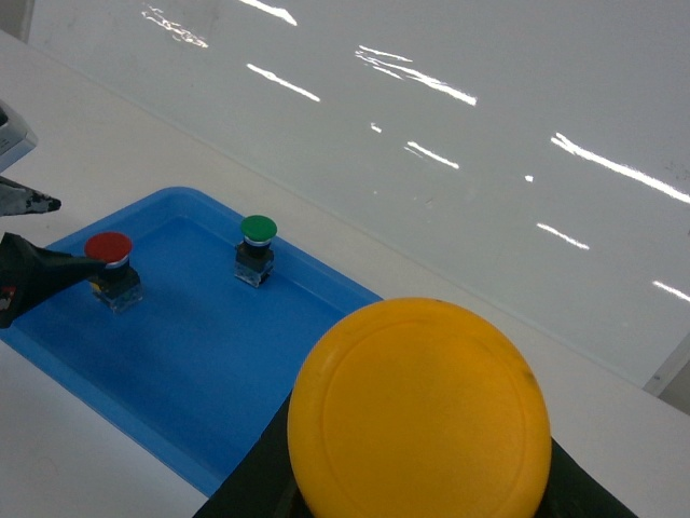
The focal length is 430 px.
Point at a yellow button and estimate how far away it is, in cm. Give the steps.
Location: (421, 412)
Edges: (289, 407), (546, 407)
Size in the image = 546 - 289 = 257 px
Physical size ≈ 3.9 cm
Depth = focal length * physical size / size in the image = 430 * 3.9 / 257 = 6.5 cm
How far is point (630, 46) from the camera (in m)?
0.469
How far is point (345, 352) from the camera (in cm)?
6.8
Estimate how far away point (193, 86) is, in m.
0.676
